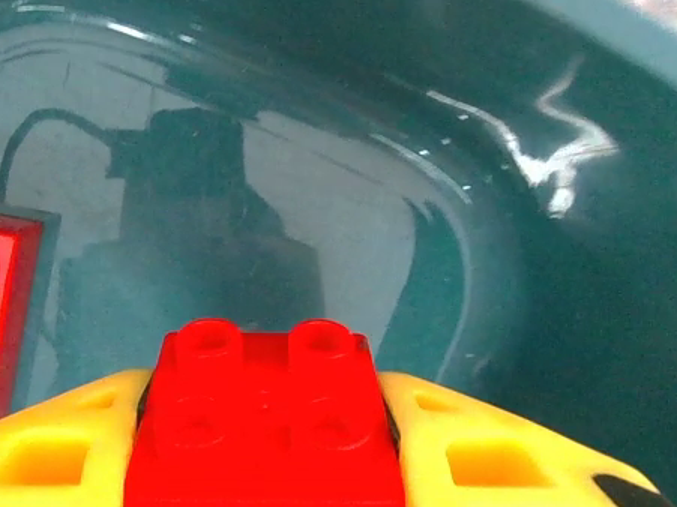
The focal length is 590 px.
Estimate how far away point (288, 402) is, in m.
0.08
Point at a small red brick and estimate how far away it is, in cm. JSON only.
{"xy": [264, 425], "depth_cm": 7.6}
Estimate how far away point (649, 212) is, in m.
0.09
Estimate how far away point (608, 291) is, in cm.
9.9
